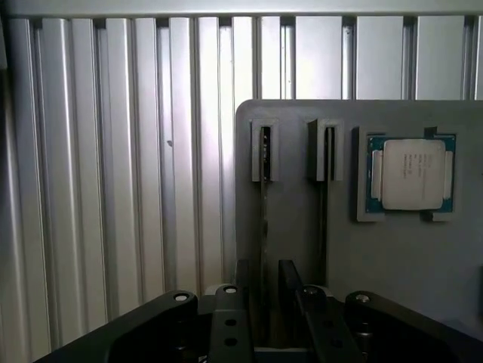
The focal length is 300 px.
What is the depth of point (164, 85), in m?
0.195
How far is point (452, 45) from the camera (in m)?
0.192
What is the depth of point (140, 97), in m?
0.195
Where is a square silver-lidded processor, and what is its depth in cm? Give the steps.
Location: (413, 162)
Edge pixels: (413, 139), (413, 209)
Span in the image = 209 − 139 = 70 px
True span ≈ 4.2 cm
Depth = focal length × true span / span in the image = 300 × 4.2 / 70 = 18.0 cm
